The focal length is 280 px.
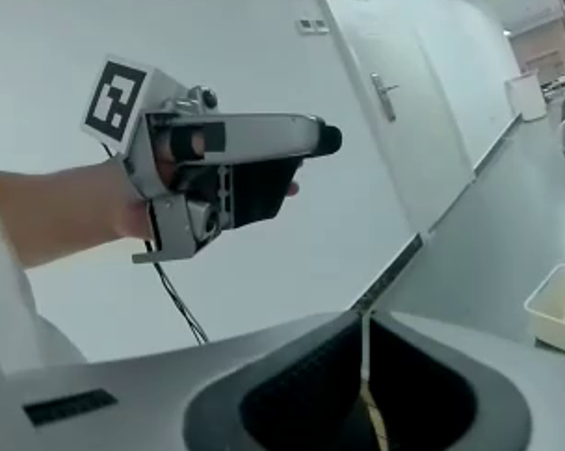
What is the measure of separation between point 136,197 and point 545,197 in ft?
6.699

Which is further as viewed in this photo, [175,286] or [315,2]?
[315,2]

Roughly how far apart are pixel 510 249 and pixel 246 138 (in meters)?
1.486

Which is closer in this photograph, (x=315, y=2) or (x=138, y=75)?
(x=138, y=75)

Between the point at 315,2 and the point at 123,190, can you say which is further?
the point at 315,2

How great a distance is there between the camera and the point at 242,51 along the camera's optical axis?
45.16 inches

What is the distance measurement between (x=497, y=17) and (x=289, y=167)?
5.819 m

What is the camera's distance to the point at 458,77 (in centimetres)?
218.8

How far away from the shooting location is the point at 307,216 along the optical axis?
126.7cm

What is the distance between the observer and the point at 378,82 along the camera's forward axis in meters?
1.558

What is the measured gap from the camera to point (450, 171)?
190.8 centimetres

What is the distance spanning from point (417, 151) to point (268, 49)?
3.842ft

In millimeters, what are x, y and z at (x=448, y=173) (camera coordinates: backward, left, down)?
(-1900, -1284, -387)

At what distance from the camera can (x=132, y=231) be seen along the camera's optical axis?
0.811 feet

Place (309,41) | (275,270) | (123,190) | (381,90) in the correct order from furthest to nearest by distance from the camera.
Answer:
(381,90) > (309,41) > (275,270) > (123,190)

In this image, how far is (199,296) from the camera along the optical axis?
1031 mm

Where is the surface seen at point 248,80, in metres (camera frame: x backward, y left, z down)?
(-1.159, 0.176, -0.620)

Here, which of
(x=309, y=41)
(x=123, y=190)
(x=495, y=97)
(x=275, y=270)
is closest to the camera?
(x=123, y=190)

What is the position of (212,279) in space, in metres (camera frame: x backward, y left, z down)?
(-1.057, 0.252, 0.194)

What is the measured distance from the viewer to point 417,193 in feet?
5.466

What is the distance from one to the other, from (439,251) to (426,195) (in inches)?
17.29

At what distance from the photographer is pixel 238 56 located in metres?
1.140

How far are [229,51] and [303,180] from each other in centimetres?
66.8
